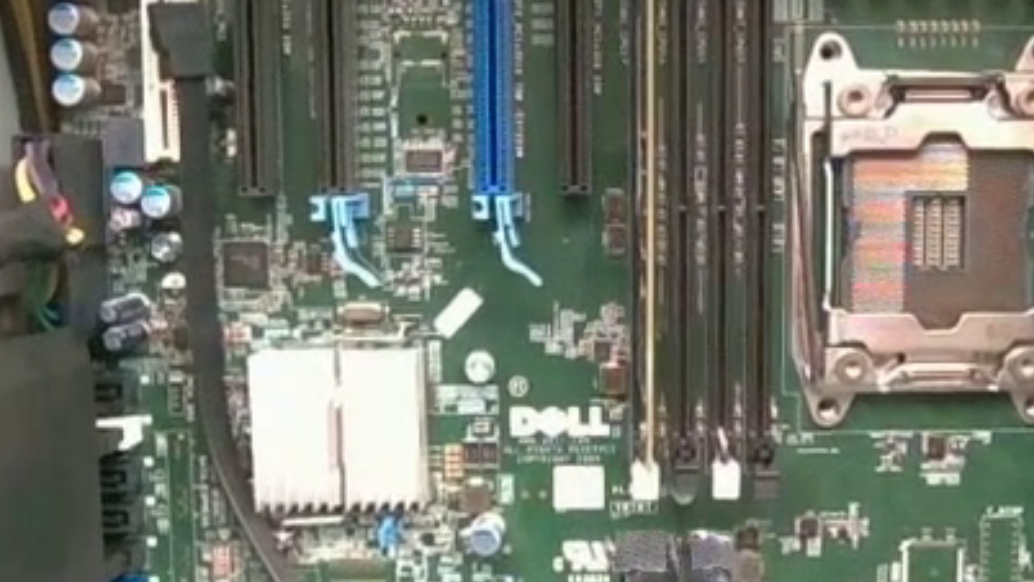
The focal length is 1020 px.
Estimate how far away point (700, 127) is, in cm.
26.5
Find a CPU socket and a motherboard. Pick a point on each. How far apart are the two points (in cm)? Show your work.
CPU socket: at (937, 178), depth ≈ 26.6 cm
Motherboard: at (690, 176), depth ≈ 26.6 cm
Gap across the image ≈ 6.5 cm
Depth gap = 26.6 − 26.6 = 0.0 cm
Total distance = √(gap across the image² + depth gap²) = √(6.5² + 0.0²) = 6.5 cm
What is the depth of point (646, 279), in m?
0.27
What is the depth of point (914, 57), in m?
0.27
